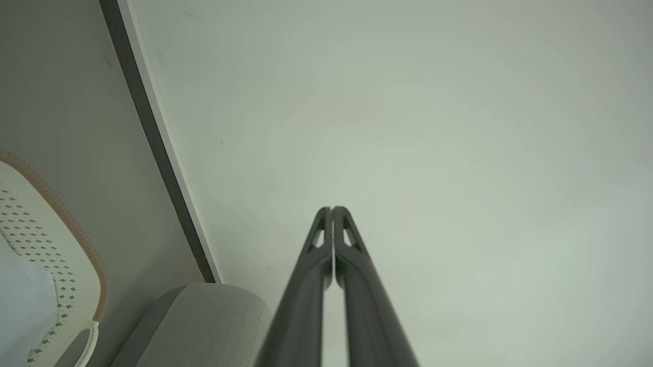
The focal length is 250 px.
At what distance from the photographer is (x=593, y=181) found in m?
0.65

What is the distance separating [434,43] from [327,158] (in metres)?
0.35

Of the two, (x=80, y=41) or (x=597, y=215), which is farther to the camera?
(x=597, y=215)

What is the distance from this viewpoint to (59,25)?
1.367 ft

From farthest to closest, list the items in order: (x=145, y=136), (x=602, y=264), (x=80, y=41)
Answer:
(x=602, y=264) → (x=145, y=136) → (x=80, y=41)

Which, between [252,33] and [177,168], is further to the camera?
[177,168]

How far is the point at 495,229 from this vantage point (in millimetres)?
765

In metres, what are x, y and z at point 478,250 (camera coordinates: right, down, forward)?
(0.500, 0.186, 0.816)

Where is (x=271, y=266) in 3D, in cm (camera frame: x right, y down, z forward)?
(-20.3, 26.1, 90.4)

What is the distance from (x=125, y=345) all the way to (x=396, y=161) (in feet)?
2.60

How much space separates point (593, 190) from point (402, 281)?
62.8 cm

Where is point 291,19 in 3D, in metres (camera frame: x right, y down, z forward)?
(-0.072, -0.356, 0.498)

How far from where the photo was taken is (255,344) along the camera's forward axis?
546 mm

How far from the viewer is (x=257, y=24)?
0.50m

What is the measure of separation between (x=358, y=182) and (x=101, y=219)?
2.019 ft

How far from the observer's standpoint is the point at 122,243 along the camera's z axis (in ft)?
1.92

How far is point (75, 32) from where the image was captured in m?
0.45

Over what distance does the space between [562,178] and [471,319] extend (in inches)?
26.93

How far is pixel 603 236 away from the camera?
74.9 cm

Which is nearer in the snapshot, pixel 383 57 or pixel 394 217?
pixel 383 57

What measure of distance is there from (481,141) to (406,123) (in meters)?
0.20

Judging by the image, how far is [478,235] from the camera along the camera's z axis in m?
0.78

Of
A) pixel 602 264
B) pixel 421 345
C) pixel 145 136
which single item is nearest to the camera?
pixel 145 136
